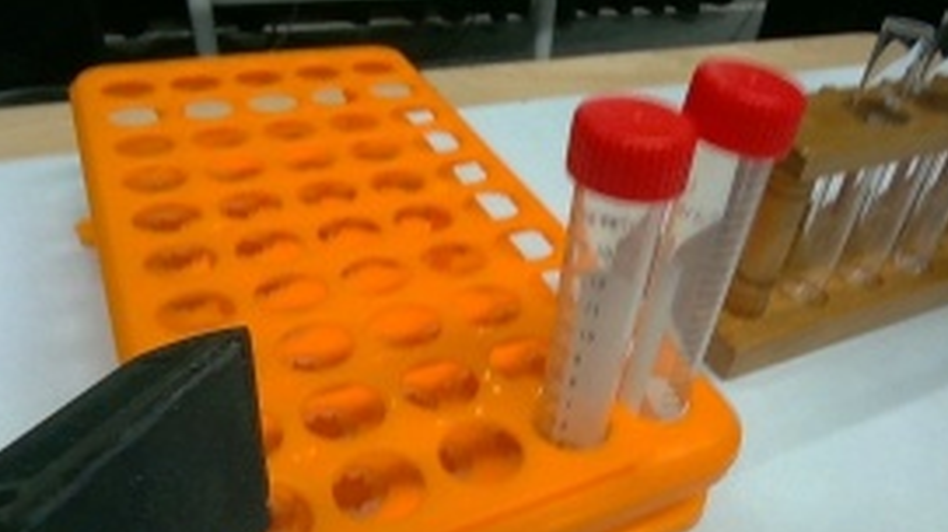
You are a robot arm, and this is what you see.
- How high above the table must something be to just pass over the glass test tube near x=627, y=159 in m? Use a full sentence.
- Measured up from the table, the highest point of the glass test tube near x=627, y=159 is at 0.121m.
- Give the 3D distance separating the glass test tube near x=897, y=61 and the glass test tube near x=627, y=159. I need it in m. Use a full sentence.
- From the glass test tube near x=897, y=61 to the glass test tube near x=627, y=159 it is 0.152m.
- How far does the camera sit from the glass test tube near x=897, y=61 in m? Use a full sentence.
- The glass test tube near x=897, y=61 appears at a camera distance of 0.230m.
